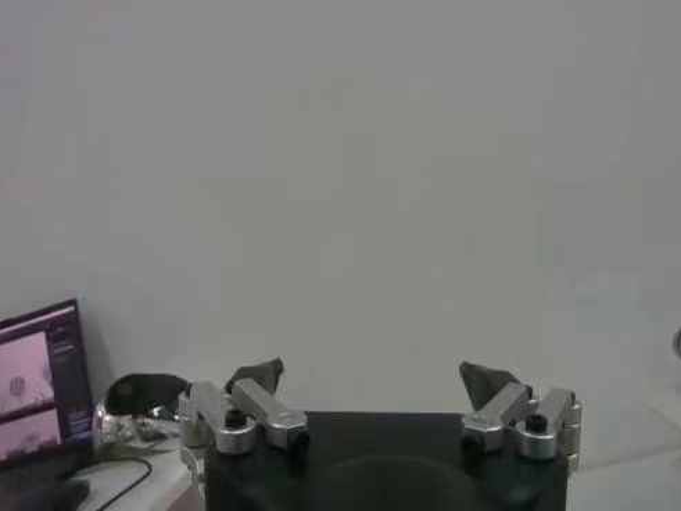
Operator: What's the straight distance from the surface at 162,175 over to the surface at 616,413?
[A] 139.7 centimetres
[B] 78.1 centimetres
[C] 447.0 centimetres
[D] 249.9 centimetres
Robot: B
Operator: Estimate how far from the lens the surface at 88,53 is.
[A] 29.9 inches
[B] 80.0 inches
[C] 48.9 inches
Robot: A
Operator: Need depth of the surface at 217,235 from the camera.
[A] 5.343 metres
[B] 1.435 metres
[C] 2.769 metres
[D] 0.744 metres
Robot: D
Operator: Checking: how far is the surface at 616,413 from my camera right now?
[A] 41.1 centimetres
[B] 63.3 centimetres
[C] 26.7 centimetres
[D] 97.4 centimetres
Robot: B
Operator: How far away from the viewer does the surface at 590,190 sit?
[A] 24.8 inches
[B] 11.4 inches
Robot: A
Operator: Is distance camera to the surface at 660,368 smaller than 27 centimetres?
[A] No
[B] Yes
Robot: A
